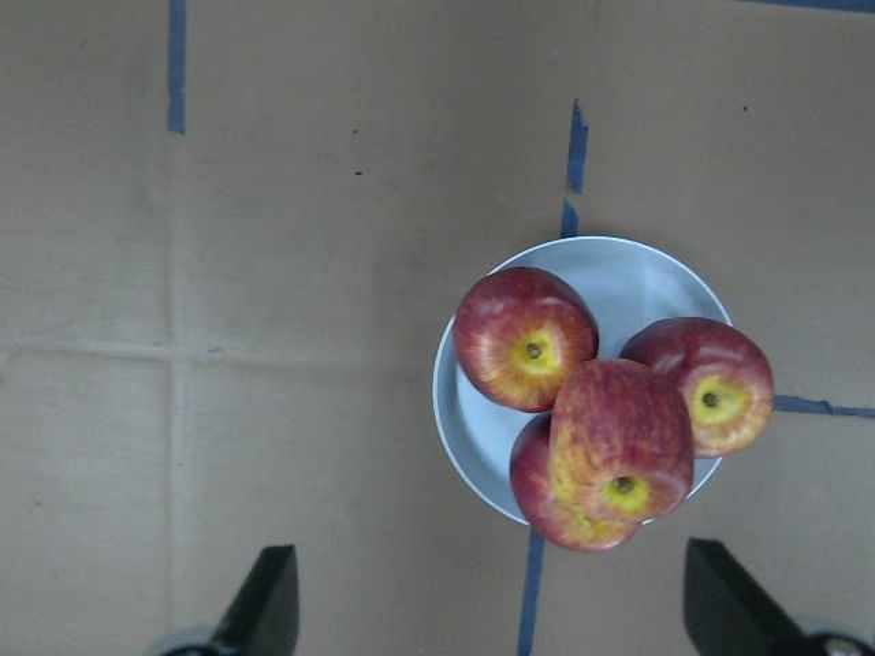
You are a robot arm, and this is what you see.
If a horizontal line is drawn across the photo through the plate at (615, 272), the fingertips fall below it.
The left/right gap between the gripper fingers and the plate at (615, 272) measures 89 millimeters to the right.
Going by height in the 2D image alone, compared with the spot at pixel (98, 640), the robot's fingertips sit higher.
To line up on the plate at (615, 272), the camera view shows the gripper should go up.
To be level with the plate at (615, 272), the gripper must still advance 219 millimeters.
